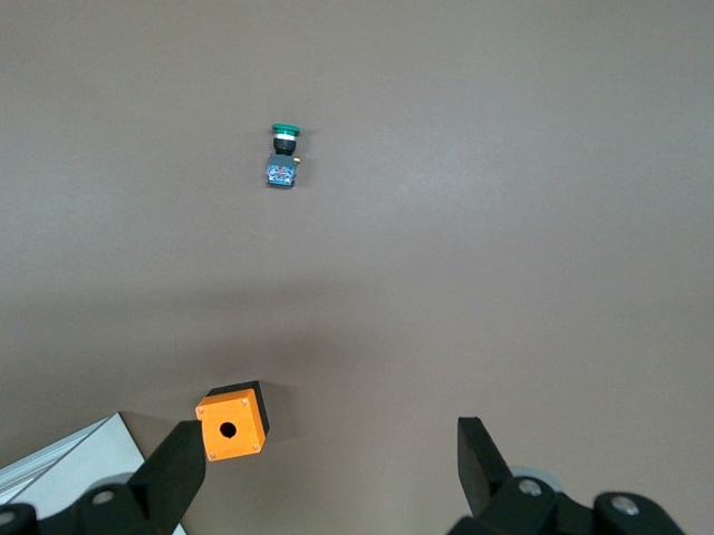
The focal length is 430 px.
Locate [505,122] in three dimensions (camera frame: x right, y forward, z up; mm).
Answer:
(194, 572, 196)

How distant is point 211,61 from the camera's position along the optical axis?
56.5cm

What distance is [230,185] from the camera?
0.585 m

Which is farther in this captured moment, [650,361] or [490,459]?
[650,361]

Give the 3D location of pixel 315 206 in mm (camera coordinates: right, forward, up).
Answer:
(-61, 588, 85)

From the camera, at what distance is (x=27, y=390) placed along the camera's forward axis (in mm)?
620

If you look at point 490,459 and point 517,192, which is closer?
point 490,459

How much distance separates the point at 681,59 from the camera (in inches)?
22.07

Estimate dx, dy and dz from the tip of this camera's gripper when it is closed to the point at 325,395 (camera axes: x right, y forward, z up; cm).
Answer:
(-3.9, 45.6, -12.1)

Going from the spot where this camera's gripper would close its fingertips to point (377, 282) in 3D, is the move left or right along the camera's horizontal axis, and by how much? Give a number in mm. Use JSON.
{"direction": "right", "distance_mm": 35}

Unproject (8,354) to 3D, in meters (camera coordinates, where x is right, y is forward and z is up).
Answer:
(-0.504, 0.613, -0.123)

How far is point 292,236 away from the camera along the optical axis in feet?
1.946

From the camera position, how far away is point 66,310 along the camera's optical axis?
606 mm

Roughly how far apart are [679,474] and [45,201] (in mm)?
988

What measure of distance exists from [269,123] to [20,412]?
553 millimetres

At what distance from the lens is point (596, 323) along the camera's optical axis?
1.984 feet

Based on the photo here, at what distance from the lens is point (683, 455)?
2.059 feet

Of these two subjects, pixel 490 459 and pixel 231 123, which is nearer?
pixel 490 459

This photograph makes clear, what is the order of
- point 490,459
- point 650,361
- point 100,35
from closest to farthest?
point 490,459 < point 100,35 < point 650,361

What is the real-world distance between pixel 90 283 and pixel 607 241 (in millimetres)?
721

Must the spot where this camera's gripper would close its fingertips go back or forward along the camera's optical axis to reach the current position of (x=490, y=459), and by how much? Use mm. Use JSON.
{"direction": "back", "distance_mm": 44}

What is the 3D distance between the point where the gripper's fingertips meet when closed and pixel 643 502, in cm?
10.1

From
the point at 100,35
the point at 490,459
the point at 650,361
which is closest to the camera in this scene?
the point at 490,459

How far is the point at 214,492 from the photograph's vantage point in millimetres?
639

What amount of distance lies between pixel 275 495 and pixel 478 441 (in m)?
0.607

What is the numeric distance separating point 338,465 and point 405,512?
0.410 feet

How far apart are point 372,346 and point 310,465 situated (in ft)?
0.666
